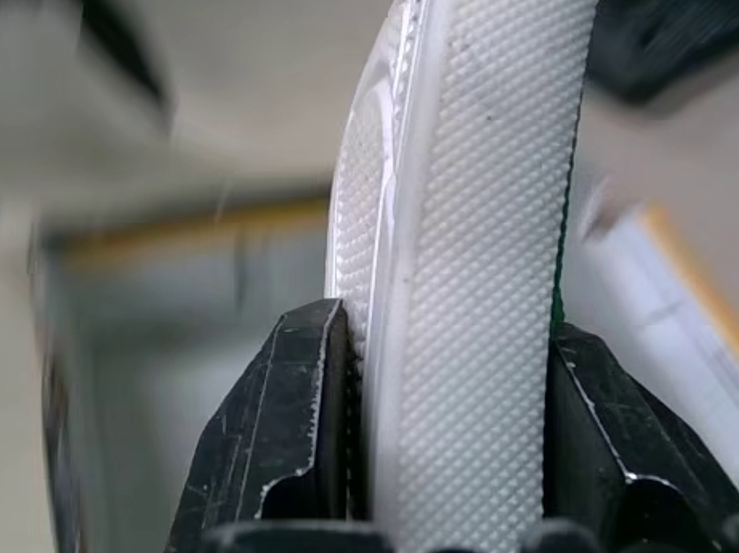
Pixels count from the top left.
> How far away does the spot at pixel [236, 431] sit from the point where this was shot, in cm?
6.2 cm.
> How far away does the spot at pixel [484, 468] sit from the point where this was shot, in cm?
6.5 cm.
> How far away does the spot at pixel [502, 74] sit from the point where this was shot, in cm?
6.9 cm.
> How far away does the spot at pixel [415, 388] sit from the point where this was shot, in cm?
6.6 cm.
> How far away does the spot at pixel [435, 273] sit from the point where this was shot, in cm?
6.7 cm.
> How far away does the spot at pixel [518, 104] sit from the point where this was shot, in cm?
7.0 cm.
